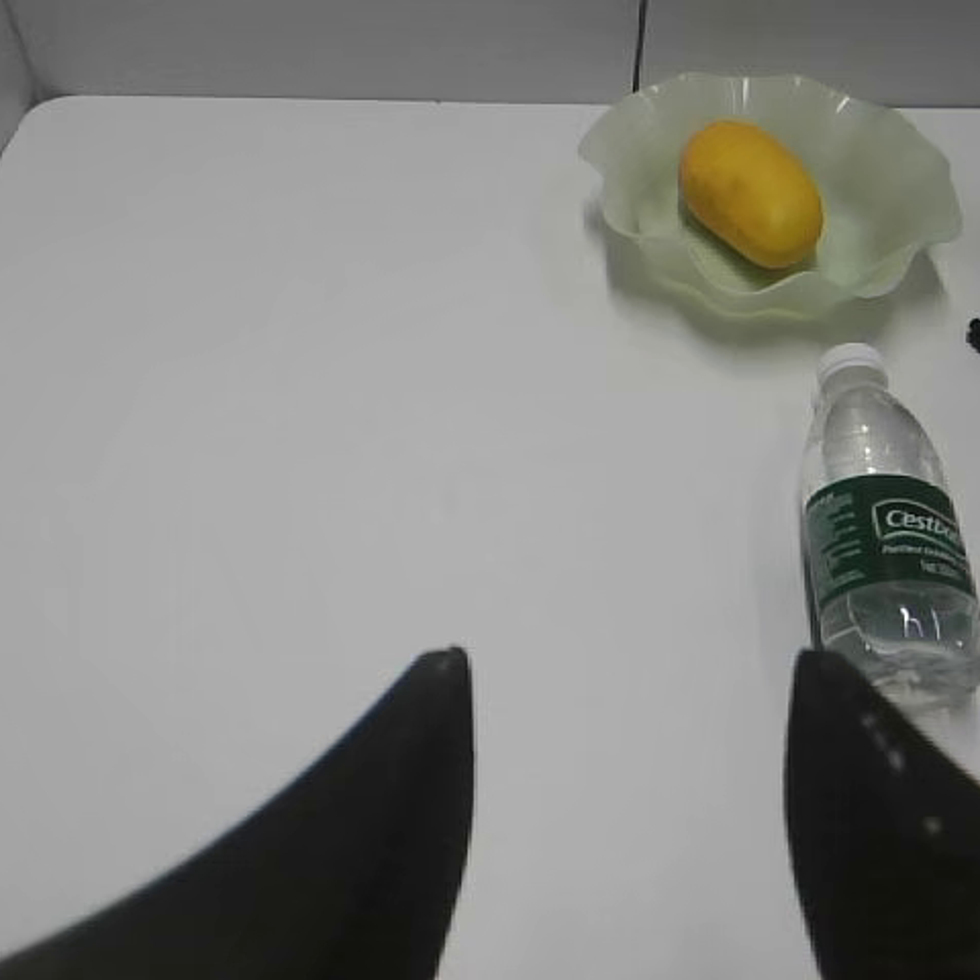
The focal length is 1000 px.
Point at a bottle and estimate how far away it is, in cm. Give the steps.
Position in the image: (895, 601)
Edge pixels: (807, 549), (952, 508)
Apparent span = √((952 - 807)² + (549 - 508)²) = 151 px
Real span ≈ 5.9 cm
Distance from the camera = focal length · real span / apparent span = 1000 · 5.9 / 151 = 39.1 cm
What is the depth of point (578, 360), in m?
0.517
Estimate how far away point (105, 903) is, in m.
0.324
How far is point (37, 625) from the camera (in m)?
0.390
